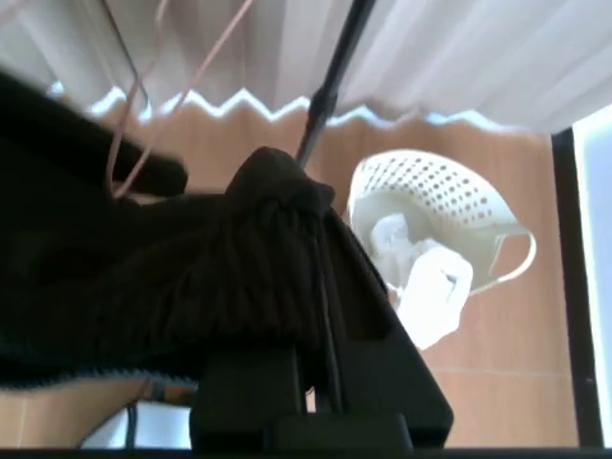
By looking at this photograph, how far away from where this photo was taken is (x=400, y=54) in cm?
117.3

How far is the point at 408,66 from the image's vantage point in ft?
3.953

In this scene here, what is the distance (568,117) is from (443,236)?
59.2 cm

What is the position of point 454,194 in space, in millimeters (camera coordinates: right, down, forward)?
(424, -101, 1245)

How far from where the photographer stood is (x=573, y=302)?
4.709ft

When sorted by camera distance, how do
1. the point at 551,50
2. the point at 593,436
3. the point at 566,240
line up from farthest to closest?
1. the point at 566,240
2. the point at 593,436
3. the point at 551,50

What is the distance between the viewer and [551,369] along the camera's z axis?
4.626 ft

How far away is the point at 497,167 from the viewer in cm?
153.9

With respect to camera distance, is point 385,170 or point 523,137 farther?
point 523,137

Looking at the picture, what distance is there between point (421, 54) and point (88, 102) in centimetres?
102.6

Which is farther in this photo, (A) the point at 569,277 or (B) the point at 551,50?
(A) the point at 569,277

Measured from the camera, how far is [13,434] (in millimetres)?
1102

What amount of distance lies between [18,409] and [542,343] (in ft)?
5.376

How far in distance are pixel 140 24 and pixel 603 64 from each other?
3.949 ft

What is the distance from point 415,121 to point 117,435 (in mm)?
1341

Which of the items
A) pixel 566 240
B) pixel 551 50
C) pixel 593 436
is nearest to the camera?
pixel 551 50

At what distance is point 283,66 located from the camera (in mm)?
1147

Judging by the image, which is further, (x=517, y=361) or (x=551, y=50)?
(x=517, y=361)

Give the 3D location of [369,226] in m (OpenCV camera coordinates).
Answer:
(0.202, -0.010, 1.381)

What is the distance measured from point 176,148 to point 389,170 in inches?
27.15

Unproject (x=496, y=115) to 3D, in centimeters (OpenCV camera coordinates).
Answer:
(64.9, -39.2, 149.1)

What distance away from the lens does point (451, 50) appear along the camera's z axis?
3.683 ft

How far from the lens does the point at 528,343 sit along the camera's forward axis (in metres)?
1.417
